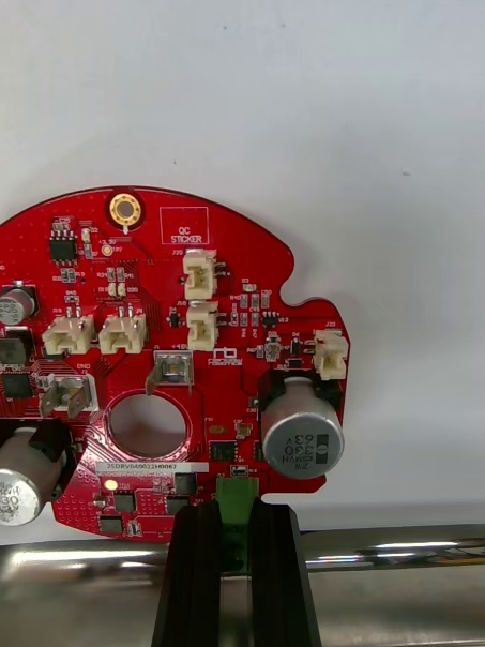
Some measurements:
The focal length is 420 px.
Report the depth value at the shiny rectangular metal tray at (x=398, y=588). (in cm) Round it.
Somewhere near 13 centimetres.
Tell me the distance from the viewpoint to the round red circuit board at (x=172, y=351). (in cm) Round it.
Roughly 9 centimetres.
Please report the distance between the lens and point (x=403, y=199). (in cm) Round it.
Close to 10 centimetres.
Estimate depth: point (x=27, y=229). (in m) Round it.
It's about 0.08 metres away.
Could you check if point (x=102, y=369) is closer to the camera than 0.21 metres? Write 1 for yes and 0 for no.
1
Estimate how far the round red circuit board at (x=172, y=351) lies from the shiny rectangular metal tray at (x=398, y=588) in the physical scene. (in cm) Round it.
Roughly 10 centimetres in a straight line.
